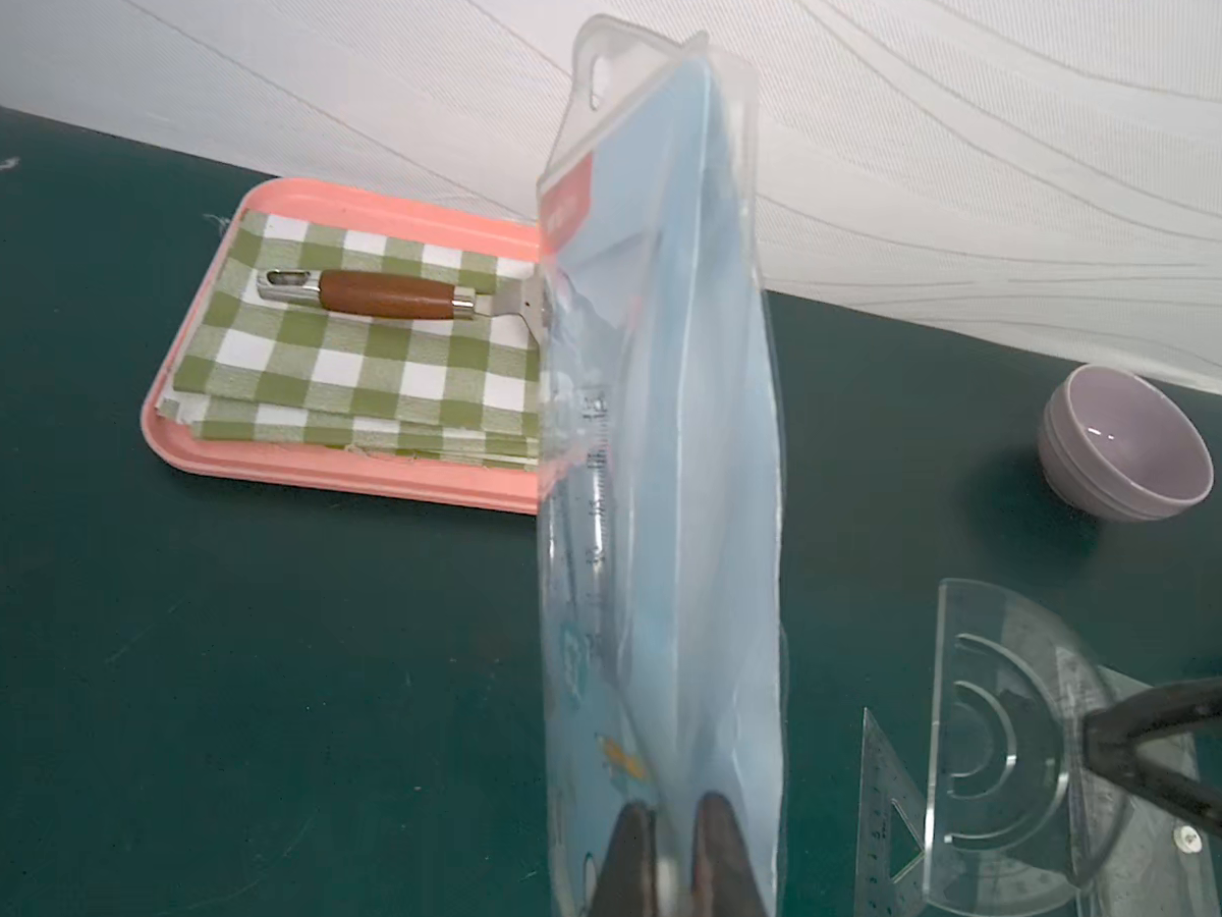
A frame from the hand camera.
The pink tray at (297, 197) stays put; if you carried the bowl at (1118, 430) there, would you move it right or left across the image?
left
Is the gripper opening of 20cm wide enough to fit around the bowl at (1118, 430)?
yes
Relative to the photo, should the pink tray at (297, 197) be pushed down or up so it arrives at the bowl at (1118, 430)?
down
